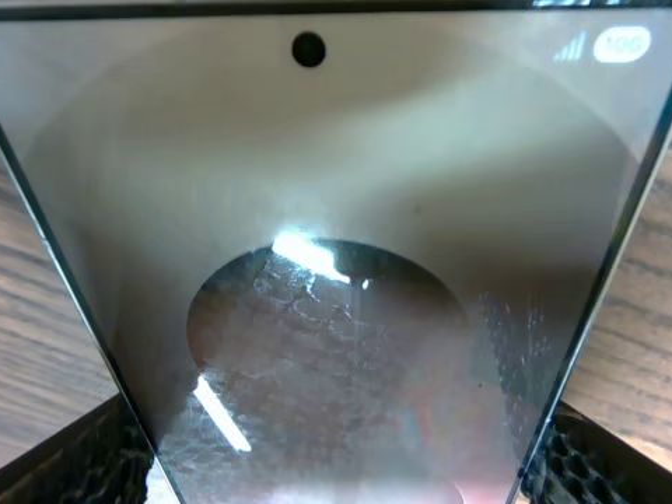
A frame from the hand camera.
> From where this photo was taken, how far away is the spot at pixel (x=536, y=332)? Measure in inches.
2.7
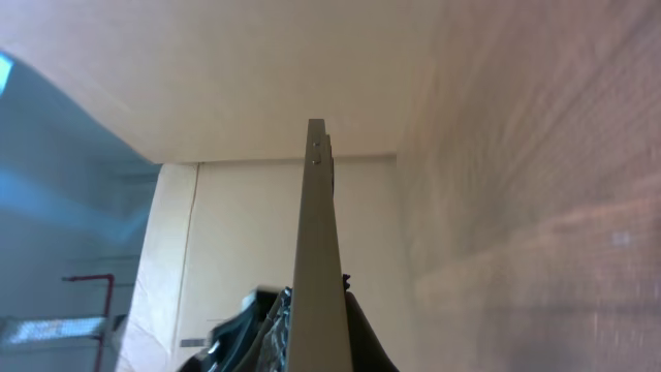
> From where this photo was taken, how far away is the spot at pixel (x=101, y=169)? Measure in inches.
145.3
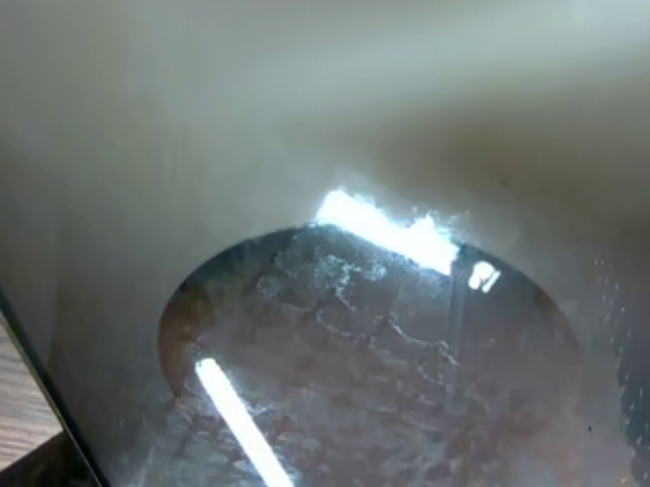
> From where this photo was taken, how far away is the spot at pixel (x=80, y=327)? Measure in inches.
3.0
